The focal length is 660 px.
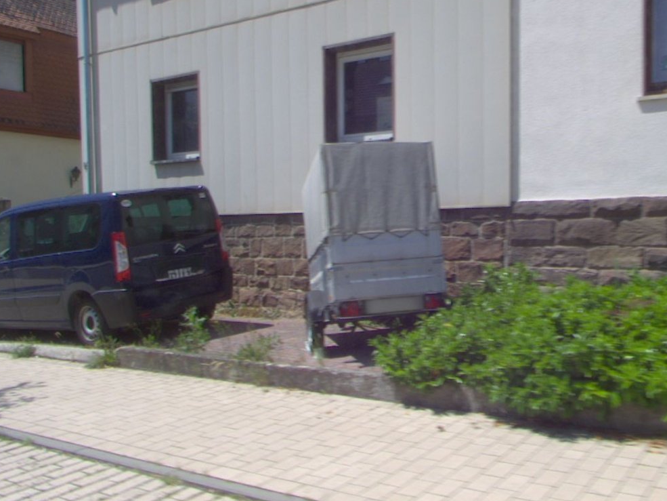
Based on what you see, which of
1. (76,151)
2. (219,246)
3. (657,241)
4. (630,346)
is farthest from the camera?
(76,151)

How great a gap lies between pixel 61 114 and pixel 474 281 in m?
16.1

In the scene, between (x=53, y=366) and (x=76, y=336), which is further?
(x=76, y=336)

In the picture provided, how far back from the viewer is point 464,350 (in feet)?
17.6

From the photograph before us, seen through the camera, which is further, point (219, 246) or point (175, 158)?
point (175, 158)

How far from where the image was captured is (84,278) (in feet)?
28.6

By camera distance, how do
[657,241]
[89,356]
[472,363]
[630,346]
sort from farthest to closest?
[89,356] > [657,241] > [472,363] > [630,346]

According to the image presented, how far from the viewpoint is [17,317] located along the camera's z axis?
10107 millimetres

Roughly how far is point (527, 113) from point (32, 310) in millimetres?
7012

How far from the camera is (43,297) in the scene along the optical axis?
30.8ft

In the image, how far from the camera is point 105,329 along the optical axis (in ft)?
28.5

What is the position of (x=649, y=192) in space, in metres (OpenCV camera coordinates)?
(3.46, -0.62, 6.90)

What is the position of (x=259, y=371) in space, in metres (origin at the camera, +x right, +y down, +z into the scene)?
(-0.71, 1.14, 6.67)

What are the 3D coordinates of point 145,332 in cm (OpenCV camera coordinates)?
(-253, 108, 956)

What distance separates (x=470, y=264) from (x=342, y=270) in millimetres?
2365

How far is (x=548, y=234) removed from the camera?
7568 millimetres

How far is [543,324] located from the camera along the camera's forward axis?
4.93 meters

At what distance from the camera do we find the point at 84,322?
9014 mm

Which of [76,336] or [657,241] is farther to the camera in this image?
[76,336]

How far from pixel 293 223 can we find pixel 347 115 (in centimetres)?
173

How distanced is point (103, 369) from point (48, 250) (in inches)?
75.6

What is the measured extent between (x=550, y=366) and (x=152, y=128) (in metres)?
9.14

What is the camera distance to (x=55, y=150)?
20680mm
